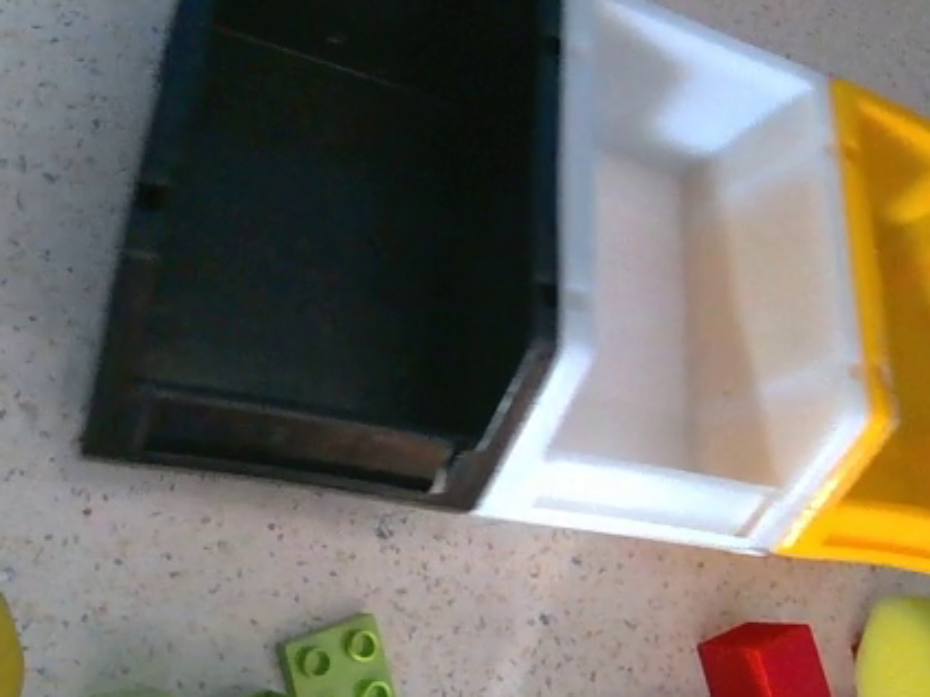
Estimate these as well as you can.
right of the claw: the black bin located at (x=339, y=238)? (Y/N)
N.
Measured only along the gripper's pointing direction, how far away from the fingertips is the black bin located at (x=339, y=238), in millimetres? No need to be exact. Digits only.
227
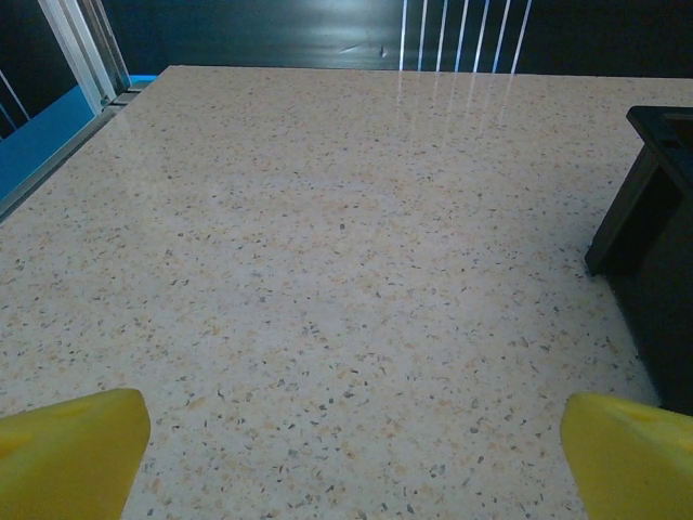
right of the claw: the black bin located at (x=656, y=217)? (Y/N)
Y.
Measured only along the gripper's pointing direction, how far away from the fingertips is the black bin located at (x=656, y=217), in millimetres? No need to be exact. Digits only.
103
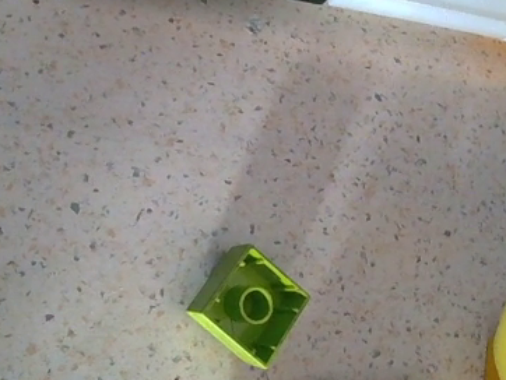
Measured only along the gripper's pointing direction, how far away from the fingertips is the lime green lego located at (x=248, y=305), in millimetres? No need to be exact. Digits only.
83
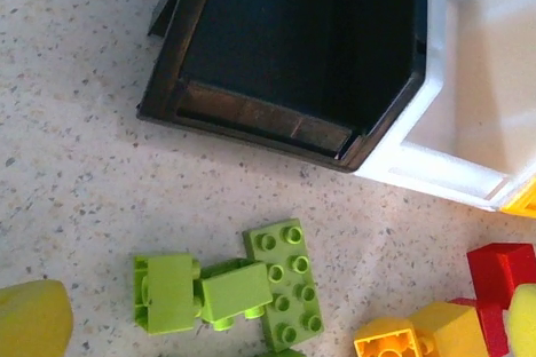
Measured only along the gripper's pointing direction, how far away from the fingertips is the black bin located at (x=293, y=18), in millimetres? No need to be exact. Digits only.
214
